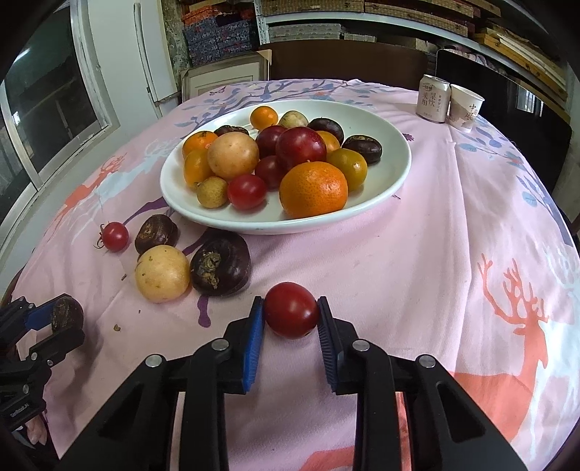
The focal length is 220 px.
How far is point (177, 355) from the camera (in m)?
0.117
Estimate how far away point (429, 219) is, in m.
0.167
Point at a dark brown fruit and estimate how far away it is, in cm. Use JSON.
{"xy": [367, 146], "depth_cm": 19.2}
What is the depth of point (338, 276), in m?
0.145
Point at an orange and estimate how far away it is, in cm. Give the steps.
Pixel: (315, 188)
Opposite edges: (279, 194), (346, 182)
Size in the image = sqrt((346 - 279)^2 + (194 - 182)^2) = 68 px
True size: about 4.5 cm
Depth = focal length * true size / size in the image = 220 * 4.5 / 68 = 14.6 cm
